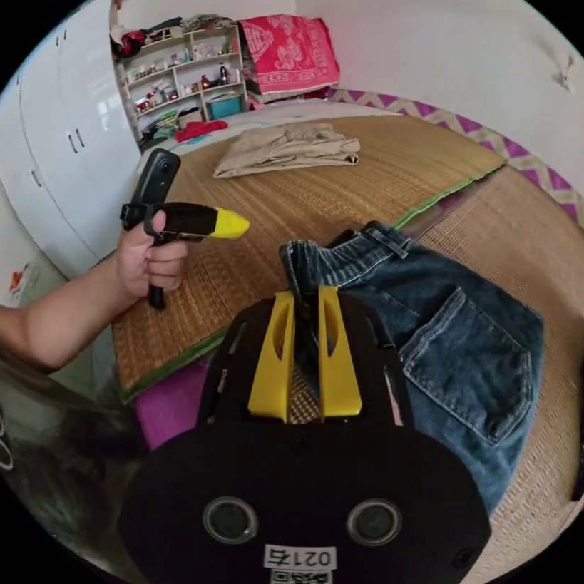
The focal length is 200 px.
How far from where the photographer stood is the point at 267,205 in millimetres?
406

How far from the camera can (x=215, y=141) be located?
850 millimetres

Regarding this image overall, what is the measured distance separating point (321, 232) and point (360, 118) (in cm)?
122.3

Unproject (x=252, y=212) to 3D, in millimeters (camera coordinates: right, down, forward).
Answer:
(-85, -165, 401)

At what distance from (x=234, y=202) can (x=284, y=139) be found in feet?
1.096

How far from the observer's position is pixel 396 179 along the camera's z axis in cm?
44.4

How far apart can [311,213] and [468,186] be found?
582 millimetres

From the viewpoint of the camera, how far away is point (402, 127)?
84.9 centimetres

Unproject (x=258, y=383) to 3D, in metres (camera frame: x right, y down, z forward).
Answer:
(-0.012, 0.033, 0.068)

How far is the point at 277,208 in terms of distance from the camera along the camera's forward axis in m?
0.397

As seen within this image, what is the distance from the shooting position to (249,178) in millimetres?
489

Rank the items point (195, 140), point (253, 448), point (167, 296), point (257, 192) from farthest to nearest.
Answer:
point (195, 140), point (257, 192), point (167, 296), point (253, 448)

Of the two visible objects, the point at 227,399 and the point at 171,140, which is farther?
the point at 171,140

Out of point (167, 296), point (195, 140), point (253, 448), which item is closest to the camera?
point (253, 448)

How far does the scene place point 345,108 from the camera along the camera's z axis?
1232 mm

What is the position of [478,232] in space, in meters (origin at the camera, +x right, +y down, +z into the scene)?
(0.435, -0.140, 0.333)

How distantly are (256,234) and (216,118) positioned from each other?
2167mm

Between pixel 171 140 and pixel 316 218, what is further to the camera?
pixel 171 140

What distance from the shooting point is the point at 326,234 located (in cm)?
33.3

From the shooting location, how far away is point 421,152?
59.0 centimetres

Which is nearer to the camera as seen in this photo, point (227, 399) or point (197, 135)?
point (227, 399)

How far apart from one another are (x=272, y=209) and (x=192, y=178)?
0.381m

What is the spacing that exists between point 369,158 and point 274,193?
1.160ft
